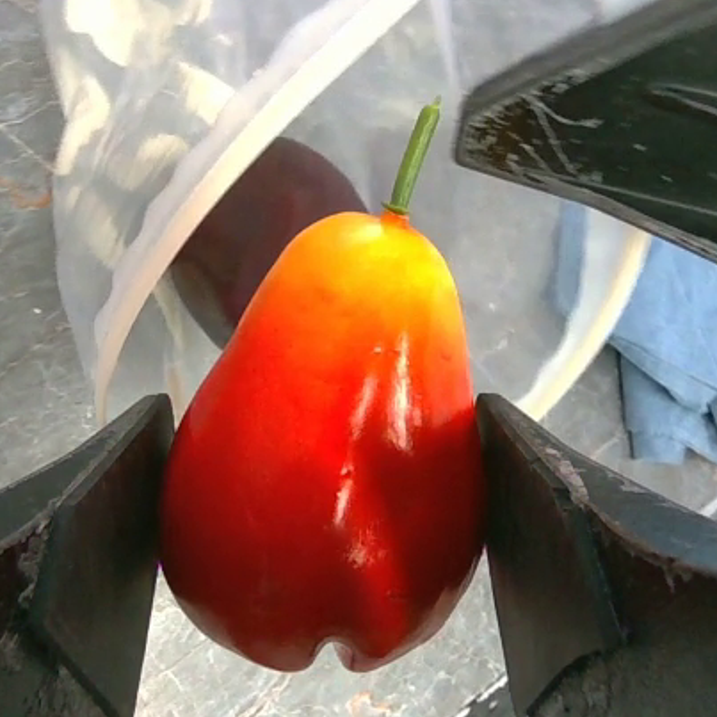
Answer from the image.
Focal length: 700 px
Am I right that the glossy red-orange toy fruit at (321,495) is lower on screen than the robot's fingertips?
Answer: yes
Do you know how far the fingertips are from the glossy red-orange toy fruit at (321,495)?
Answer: 43 mm
